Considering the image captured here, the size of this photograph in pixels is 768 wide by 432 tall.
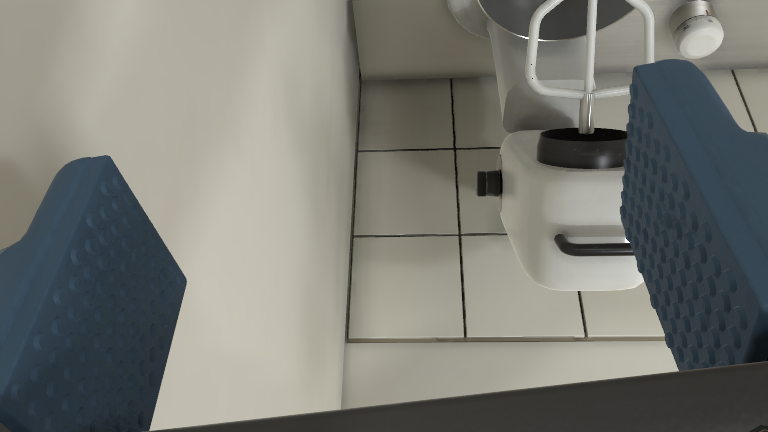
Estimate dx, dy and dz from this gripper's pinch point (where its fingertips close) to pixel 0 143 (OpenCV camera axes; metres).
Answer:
(-0.090, -0.012, 0.027)

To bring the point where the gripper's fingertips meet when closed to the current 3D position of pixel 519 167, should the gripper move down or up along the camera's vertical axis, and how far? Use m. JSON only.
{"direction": "up", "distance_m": 0.042}

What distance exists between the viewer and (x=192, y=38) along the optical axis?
0.961ft

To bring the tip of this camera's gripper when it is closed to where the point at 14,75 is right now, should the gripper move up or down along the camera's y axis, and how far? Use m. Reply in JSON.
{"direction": "up", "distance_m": 0.029}

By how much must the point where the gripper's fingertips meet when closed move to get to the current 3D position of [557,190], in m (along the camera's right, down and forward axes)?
(0.152, -0.016, 0.444)

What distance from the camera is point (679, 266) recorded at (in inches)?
4.06

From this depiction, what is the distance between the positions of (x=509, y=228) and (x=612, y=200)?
15.9 cm

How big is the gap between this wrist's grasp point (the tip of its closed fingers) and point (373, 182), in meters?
0.826

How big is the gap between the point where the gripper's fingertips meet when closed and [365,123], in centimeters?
90.1

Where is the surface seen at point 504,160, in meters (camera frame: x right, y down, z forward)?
(0.137, -0.063, 0.751)

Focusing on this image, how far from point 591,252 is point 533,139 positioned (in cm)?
23.0

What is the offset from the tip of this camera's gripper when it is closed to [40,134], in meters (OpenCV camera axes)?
(-0.090, -0.016, 0.043)

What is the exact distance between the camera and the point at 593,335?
80.5 centimetres

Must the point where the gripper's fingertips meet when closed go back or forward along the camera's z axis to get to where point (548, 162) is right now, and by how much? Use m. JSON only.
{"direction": "forward", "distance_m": 0.477}

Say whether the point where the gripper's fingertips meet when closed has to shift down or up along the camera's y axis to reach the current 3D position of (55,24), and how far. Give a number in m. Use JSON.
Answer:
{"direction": "up", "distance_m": 0.047}

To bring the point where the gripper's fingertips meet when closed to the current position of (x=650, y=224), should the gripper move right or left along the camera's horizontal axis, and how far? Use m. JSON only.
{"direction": "right", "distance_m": 0.047}

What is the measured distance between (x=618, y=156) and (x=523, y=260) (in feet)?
0.428

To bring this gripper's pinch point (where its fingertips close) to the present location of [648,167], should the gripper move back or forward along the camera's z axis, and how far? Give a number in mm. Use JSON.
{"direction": "back", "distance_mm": 22}

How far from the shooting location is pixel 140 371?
0.123 metres

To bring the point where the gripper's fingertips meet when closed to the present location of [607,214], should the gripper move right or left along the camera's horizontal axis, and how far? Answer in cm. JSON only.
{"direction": "right", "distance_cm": 19.4}
